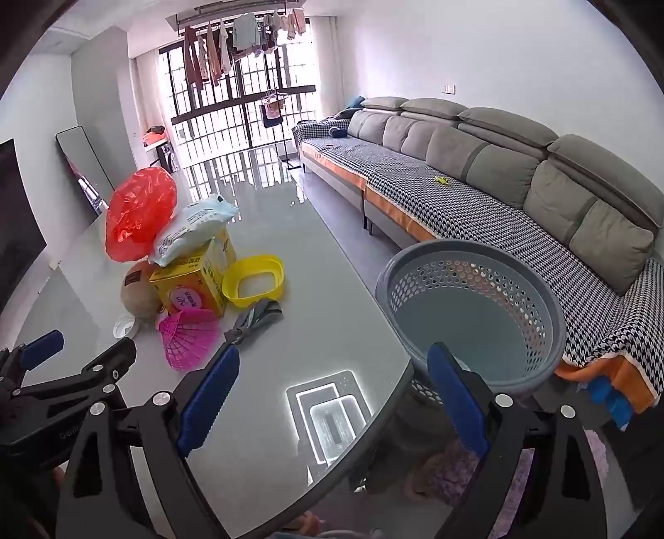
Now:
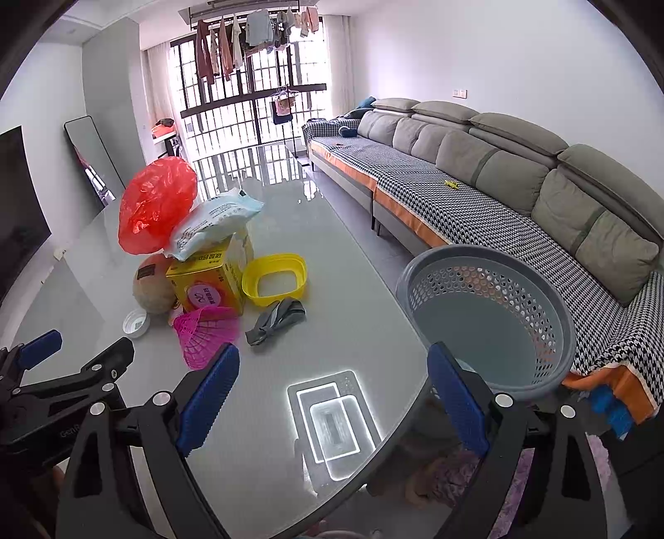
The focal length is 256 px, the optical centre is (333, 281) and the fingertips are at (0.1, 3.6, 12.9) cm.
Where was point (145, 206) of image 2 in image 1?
[129, 216]
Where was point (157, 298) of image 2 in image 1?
[142, 303]
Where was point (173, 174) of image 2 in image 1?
[153, 184]
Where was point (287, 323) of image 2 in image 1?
[263, 323]
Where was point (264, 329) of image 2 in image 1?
[241, 329]
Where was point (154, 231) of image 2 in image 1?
[137, 239]
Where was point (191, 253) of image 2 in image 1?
[172, 258]
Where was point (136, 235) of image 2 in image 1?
[120, 244]
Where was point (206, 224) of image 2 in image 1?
[185, 230]
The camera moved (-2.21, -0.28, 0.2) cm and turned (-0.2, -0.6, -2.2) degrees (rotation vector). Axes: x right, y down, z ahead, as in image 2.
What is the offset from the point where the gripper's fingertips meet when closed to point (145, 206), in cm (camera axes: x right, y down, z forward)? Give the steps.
Match in image 1: (129, 216)
Lens distortion: too large to triangulate
Depth by eye ≈ 19.7 cm
Right of the camera ≈ -18.8 cm
Down from the camera ≈ -7.5 cm
From the fingertips = (right, down, depth) - fingertips = (-18.8, -7.5, 19.7) - (0.1, 3.6, 12.9) = (-18.9, -11.1, 6.8) cm
Between the fingers? no
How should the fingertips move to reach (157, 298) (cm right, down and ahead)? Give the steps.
Match in image 1: (142, 303)
Lens distortion: too large to triangulate
Depth by eye ≈ 23.2 cm
Right of the camera ≈ -19.4 cm
Down from the camera ≈ 1.9 cm
From the fingertips = (right, down, depth) - fingertips = (-19.4, 1.9, 23.2) - (0.1, 3.6, 12.9) = (-19.5, -1.7, 10.3) cm
Between the fingers? no
